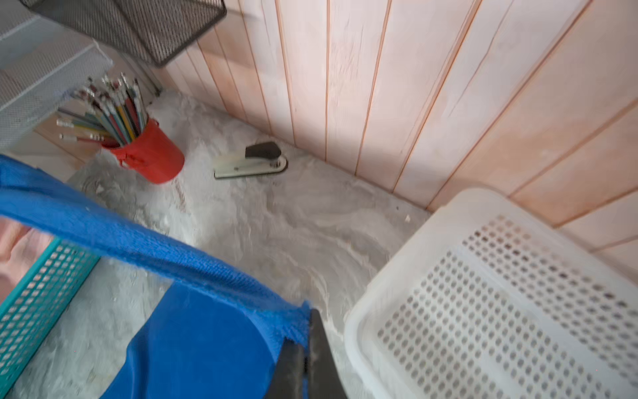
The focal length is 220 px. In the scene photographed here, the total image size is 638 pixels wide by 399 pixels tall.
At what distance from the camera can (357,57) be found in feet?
0.903

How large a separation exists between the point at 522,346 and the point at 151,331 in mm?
538

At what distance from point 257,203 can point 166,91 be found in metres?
0.451

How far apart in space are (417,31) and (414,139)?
13.0 cm

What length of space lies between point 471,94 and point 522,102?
0.043 metres

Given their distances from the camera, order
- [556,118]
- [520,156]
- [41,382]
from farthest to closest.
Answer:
[41,382] > [520,156] > [556,118]

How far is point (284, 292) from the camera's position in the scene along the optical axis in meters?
0.362

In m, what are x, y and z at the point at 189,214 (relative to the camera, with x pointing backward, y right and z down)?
(-0.443, -0.228, 0.036)

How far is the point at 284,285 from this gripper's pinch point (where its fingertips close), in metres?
0.287

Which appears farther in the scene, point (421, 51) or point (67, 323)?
point (67, 323)

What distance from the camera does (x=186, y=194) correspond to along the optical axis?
466 mm

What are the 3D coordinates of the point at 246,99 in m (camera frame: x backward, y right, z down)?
(-0.472, -0.124, -0.190)

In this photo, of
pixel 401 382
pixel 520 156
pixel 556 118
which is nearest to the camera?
pixel 556 118

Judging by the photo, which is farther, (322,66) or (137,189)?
(137,189)

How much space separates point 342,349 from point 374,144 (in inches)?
11.59

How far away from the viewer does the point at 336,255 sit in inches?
14.83

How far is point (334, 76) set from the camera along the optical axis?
0.313 m

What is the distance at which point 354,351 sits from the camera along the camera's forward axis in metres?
0.231

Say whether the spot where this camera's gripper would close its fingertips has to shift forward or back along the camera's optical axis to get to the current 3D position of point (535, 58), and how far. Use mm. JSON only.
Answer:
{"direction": "forward", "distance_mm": 96}

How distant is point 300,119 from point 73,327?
0.515 metres

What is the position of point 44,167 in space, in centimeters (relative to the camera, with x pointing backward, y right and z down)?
(-54.0, -63.1, -6.4)

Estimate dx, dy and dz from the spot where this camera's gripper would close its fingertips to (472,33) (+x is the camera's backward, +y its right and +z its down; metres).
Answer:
(-0.106, 0.152, -0.187)

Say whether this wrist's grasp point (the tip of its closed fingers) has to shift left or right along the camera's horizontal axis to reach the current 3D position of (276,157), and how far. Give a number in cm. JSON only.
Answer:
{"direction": "left", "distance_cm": 5.3}

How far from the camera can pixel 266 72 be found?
1.246 feet

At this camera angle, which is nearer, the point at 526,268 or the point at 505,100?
the point at 505,100

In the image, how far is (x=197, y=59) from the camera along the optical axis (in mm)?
465

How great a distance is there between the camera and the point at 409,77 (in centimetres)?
25.9
